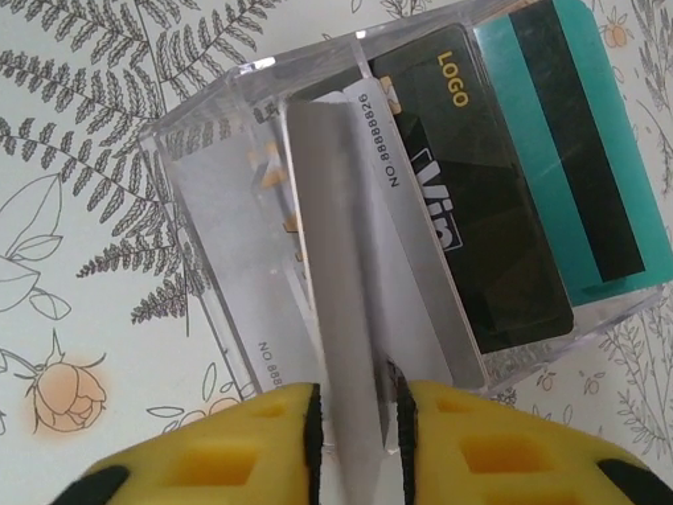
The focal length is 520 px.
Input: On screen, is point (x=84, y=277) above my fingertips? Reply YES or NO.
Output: YES
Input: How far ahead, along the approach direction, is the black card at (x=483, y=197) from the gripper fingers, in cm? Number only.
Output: 5.9
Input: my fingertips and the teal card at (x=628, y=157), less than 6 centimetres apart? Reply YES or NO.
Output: NO
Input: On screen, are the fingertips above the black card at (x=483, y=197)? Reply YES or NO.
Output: NO
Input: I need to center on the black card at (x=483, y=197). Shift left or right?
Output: right
